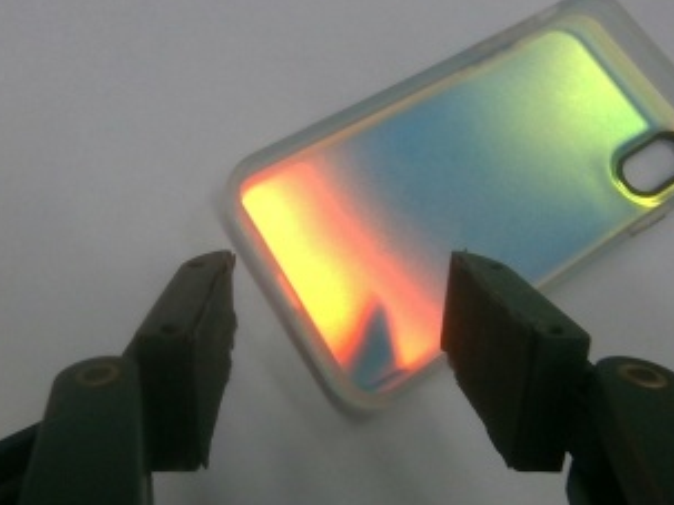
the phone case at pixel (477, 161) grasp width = 0.075 m
